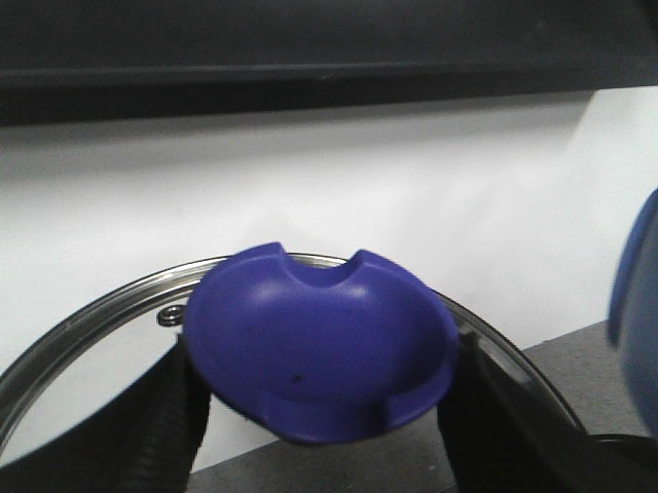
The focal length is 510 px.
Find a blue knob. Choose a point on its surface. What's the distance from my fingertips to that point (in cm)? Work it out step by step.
Where the fingertips would meet: pixel (327, 370), depth ≈ 11.6 cm
Blue knob: pixel (339, 353), depth ≈ 11.8 cm
Forward = object depth - fingertip depth = 11.8 - 11.6 = 0.2 cm
Right of the fingertips ≈ 0.3 cm
Down from the fingertips ≈ -0.3 cm
Distance = √(forward² + right² + down²) = √(0.2² + 0.3² + (-0.3)²) = 0.5 cm
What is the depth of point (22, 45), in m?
0.202
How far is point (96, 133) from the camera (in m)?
0.274
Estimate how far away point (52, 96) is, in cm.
20.4
